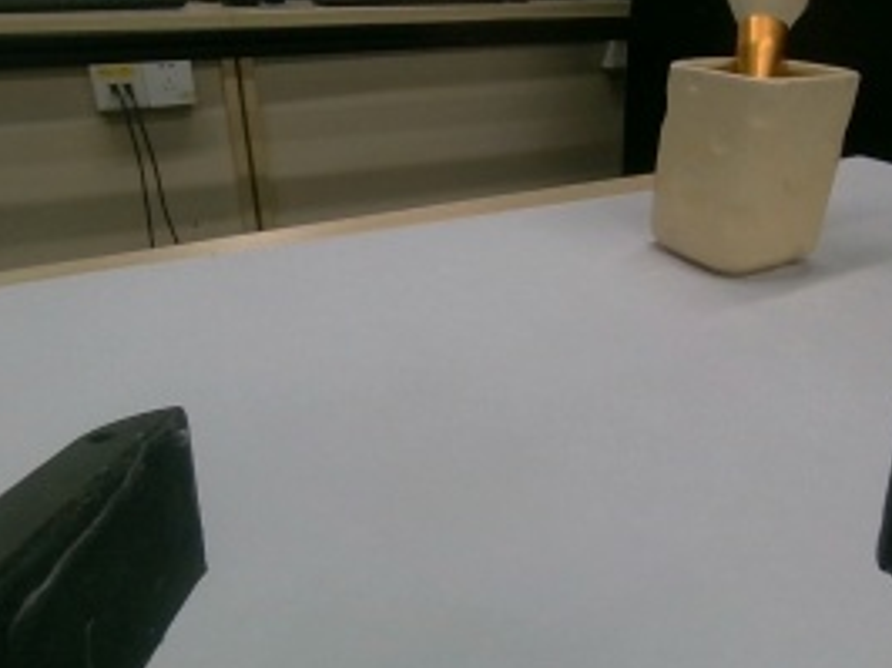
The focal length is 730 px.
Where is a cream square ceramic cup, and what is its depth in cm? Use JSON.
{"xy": [756, 129], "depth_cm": 37.7}
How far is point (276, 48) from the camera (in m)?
1.296
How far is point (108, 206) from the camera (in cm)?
139.4
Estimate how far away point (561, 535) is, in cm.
23.6
